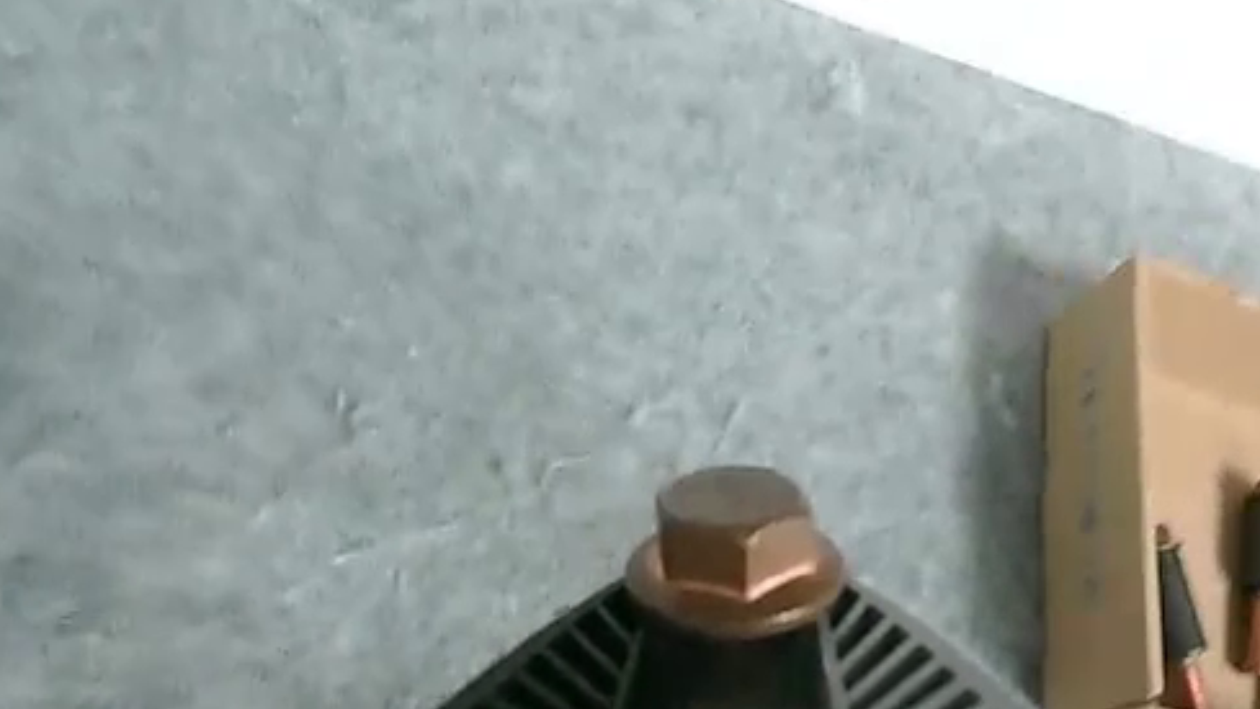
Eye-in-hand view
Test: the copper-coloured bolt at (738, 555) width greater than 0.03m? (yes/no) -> no
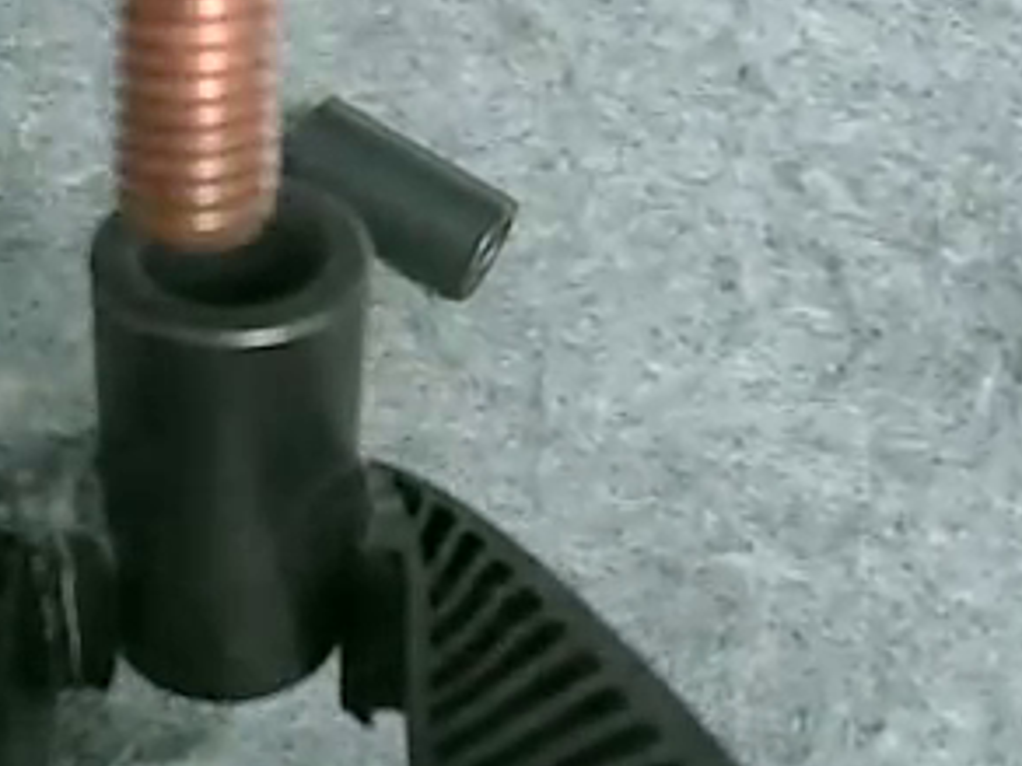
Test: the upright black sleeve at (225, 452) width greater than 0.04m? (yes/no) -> no
